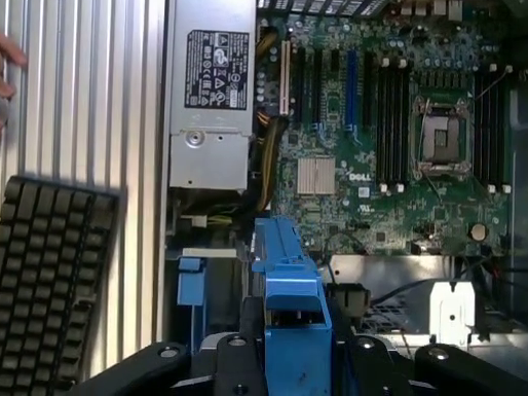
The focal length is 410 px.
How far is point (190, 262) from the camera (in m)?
0.333
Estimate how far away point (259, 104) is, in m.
0.479
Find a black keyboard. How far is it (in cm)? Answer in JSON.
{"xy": [39, 289], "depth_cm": 43.8}
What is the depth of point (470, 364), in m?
0.089
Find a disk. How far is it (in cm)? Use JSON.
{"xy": [291, 289], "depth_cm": 11.7}
